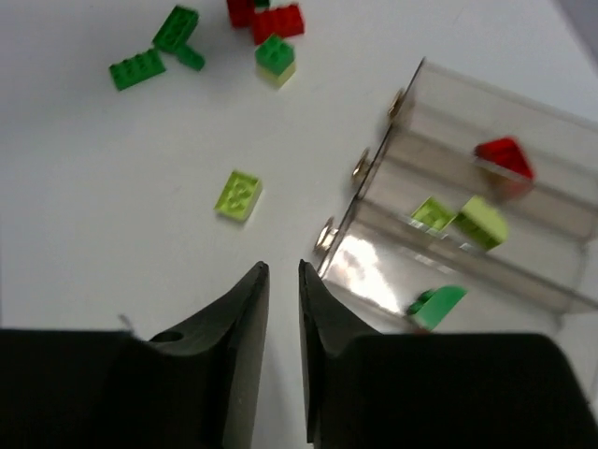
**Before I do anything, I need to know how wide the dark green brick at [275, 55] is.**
roughly 1.5 in

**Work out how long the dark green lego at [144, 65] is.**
roughly 2.4 in

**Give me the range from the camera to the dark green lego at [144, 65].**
roughly 17.3 in

